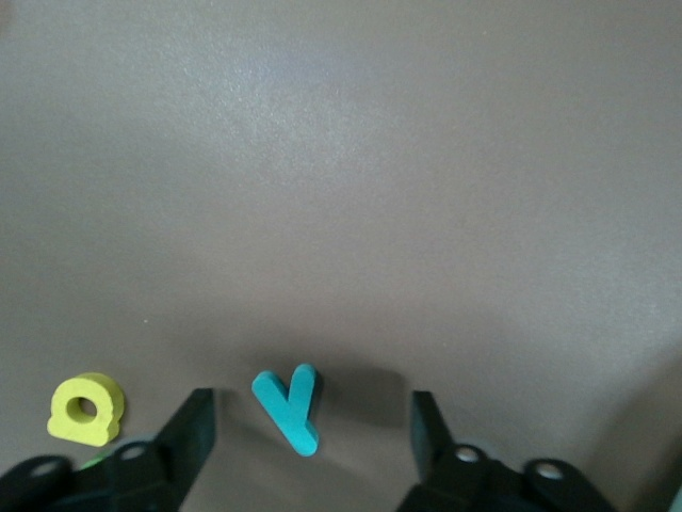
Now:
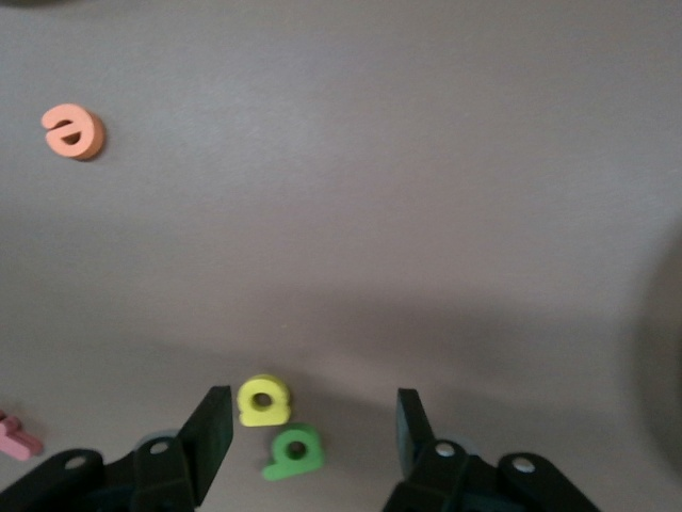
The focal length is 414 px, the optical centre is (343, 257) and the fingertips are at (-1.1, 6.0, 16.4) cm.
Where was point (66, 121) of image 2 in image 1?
out of view
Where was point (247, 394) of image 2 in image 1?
[65, 396]
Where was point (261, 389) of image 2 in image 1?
[85, 393]
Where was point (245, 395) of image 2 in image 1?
[63, 397]
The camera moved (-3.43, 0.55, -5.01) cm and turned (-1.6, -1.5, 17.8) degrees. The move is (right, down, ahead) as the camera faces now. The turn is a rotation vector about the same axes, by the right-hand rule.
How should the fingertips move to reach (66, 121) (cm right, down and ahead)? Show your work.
Match in image 1: out of view, so can't triangulate
Estimated depth ~ 20.4 cm
Right of the camera ~ -13.8 cm
Down from the camera ~ -6.8 cm
Offset = (right, down, depth) - fingertips = (-13.8, -6.8, 20.4) - (-1.1, 6.0, 16.4) = (-12.7, -12.8, 4.0) cm
Is that point where the fingertips would close? no
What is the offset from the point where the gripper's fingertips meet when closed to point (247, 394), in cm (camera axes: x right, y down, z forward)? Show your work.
Match in image 1: (65, 396)
Lens distortion: small
With the camera's turn undone = (65, 396) rotated by (1.6, 1.5, -17.8) degrees = (135, 456)
Parallax in x = 135 - 247 = -112 px
Pixels from centre = 135 - 343 = -208 px
Depth = (focal length * move right - pixels from centre * move ahead) / parallax = (414 * (-3.43) - (-208) * (-5.01)) / (-112) = (-1420.02 - 1042.08) / (-112) = -2462.1 / (-112) = 22.0 cm
Right of the camera = (x - centre x) * depth / focal length = (247 - 343) * 22.0 / 414 = -5.1 cm
Down from the camera = (y - centre y) * depth / focal length = (394 - 257) * 22.0 / 414 = 7.3 cm
Offset = (right, down, depth) - fingertips = (-5.1, 7.3, 22.0) - (-1.1, 6.0, 16.4) = (-4.0, 1.3, 5.6) cm
Is that point where the fingertips would close? no
